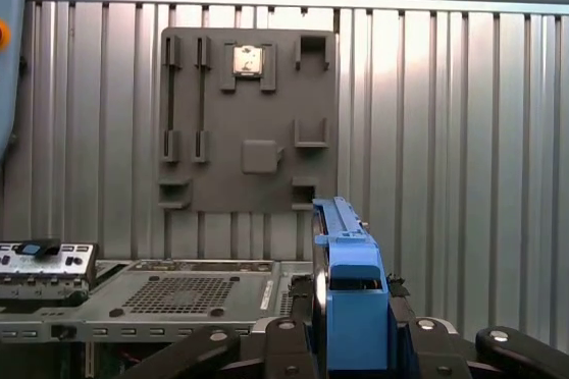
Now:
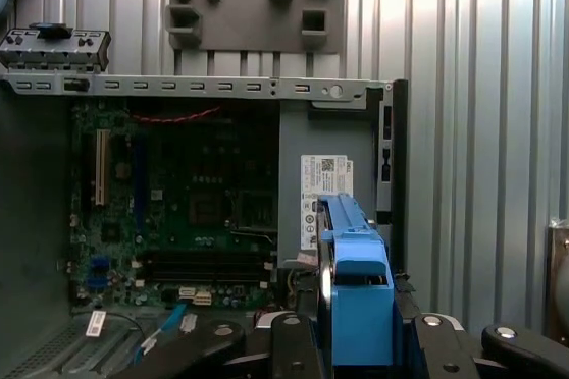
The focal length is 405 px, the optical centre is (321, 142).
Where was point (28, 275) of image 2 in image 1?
out of view
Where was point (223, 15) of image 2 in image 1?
[213, 177]
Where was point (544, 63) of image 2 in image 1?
[533, 216]
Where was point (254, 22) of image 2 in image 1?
[244, 185]
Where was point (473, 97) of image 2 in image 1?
[463, 252]
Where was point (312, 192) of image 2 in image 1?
out of view
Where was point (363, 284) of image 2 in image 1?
moved
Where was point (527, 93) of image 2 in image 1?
[517, 246]
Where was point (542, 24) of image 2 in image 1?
[532, 177]
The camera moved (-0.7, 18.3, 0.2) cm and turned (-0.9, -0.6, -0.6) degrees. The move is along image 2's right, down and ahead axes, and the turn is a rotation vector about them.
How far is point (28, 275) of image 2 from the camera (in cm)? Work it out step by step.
Match in image 1: out of view, so can't triangulate
Depth ≈ 39.7 cm
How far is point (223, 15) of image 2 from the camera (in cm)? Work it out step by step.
Match in image 1: (213, 177)
Lens distortion: small
Without the rotation = (213, 177) rotated by (0.9, 0.6, 0.6) degrees = (217, 169)
Parallax in y = 169 - 15 = 154 px
Pixels from centre = 169 - 142 = 27 px
Depth = (focal length * move down - pixels from centre * move ahead) / parallax = (405 * 18.3 - 27 * 0.2) / 154 = (7411.5 - 5.4) / 154 = 7406.1 / 154 = 48.1 cm
